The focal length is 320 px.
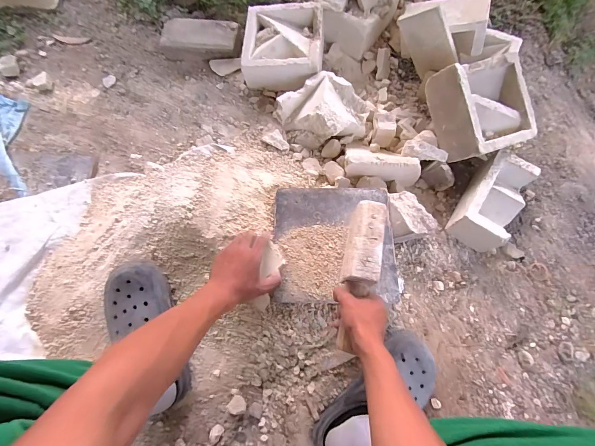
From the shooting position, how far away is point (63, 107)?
2.811 feet

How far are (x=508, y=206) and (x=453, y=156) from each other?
0.156 meters

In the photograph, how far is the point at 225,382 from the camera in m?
0.620

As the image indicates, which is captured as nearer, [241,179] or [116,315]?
[116,315]

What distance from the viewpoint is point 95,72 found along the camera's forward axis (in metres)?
0.889

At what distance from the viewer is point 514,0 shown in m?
0.958

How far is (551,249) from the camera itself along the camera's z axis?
2.346 feet

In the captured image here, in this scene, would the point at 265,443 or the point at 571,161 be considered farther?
the point at 571,161

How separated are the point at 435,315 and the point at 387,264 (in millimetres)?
163

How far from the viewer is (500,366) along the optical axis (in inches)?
25.11

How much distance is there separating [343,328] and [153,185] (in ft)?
1.669

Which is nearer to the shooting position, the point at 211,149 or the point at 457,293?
the point at 457,293

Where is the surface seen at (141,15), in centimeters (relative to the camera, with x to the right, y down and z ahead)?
(-47.3, -62.6, 95.1)

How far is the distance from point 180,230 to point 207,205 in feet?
0.226

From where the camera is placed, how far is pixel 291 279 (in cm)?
62.7

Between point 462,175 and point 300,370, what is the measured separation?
59.1 centimetres

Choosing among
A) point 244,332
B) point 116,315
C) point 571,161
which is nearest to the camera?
point 116,315

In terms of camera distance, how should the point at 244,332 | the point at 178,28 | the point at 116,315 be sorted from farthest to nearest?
the point at 178,28 > the point at 244,332 > the point at 116,315

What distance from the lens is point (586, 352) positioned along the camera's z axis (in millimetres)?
643

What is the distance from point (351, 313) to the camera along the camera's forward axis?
0.489 m

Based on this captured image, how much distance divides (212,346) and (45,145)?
2.239 ft

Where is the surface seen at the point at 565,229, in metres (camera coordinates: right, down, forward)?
(0.621, 0.014, 0.738)

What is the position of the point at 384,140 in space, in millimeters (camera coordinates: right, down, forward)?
(215, -203, 783)
